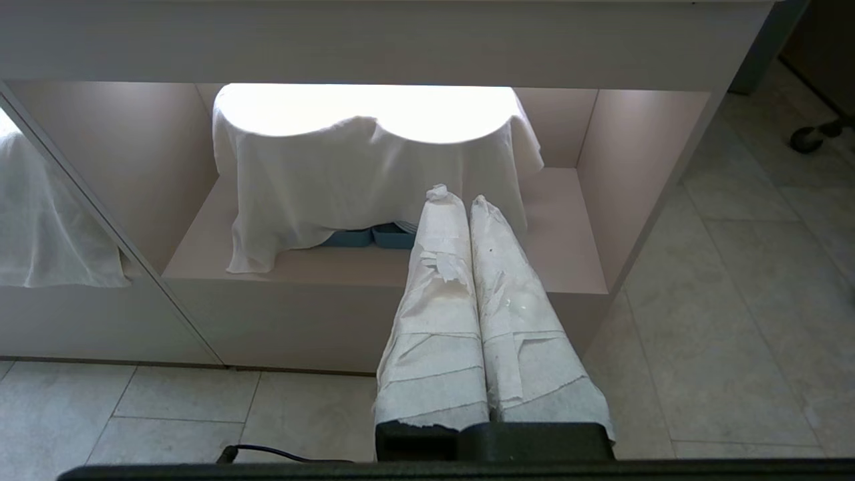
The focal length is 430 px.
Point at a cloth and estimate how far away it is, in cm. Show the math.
Pixel: (334, 152)
Edge pixels: (234, 179), (538, 145)
Apparent span = √((538 − 234)² + (179 − 145)²) = 306 px
True span ≈ 51.8 cm
Depth = focal length × true span ÷ apparent span = 430 × 51.8 ÷ 306 = 72.8 cm
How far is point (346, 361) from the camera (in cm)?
102.0
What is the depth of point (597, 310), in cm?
80.4
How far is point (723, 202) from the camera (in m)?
1.454
